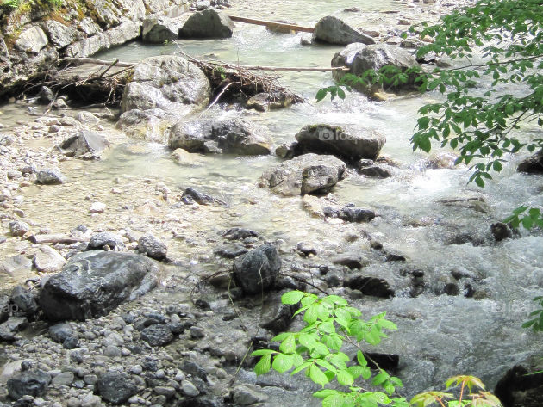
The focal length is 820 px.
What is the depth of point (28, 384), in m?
4.316
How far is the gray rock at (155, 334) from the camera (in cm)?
488.3
